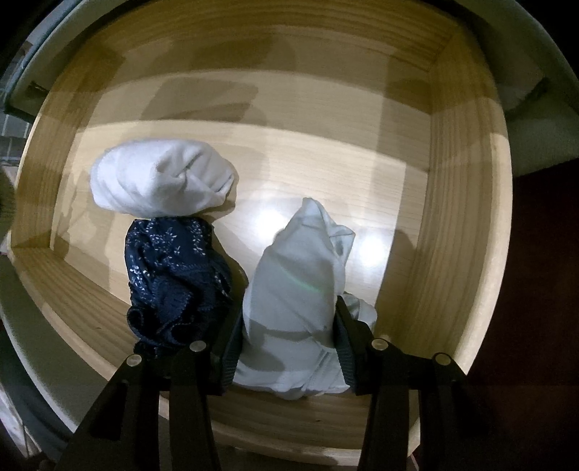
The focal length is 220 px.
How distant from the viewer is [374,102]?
133mm

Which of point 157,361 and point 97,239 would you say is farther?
point 97,239

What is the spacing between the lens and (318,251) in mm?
104

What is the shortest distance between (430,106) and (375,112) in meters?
0.055

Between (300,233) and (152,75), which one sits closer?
(300,233)

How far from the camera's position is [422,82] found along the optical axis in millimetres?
128

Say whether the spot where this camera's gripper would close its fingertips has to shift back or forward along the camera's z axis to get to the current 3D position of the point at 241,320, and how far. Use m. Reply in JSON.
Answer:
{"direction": "back", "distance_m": 0.031}

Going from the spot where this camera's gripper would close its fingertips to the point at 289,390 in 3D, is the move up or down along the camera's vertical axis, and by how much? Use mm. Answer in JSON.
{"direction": "down", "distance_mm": 38}

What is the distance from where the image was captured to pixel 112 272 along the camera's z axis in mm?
152

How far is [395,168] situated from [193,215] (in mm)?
142

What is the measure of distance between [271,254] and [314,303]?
3.0cm

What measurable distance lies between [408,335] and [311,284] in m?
0.073

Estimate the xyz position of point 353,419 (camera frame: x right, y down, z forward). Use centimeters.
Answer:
(3.6, 9.7, 9.3)

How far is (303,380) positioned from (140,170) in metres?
0.131

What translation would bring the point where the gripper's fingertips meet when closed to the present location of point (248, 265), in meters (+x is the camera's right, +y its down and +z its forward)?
(-0.027, -0.023, 0.013)

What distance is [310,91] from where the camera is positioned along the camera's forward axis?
0.449 ft

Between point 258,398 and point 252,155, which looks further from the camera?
point 252,155

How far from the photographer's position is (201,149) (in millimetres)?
103

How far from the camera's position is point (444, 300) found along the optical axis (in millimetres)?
88

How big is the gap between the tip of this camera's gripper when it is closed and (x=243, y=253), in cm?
4.6

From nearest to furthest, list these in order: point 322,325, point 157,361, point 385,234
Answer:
point 157,361
point 322,325
point 385,234

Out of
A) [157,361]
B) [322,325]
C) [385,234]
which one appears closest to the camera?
[157,361]

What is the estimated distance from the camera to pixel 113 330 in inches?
4.26

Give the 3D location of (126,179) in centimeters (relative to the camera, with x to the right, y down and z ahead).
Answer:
(-8.6, -3.5, 9.1)

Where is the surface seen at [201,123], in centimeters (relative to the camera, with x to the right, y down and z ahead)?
(-6.7, -9.3, 14.3)

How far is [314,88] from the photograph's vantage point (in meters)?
0.136

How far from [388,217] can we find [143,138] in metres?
0.206
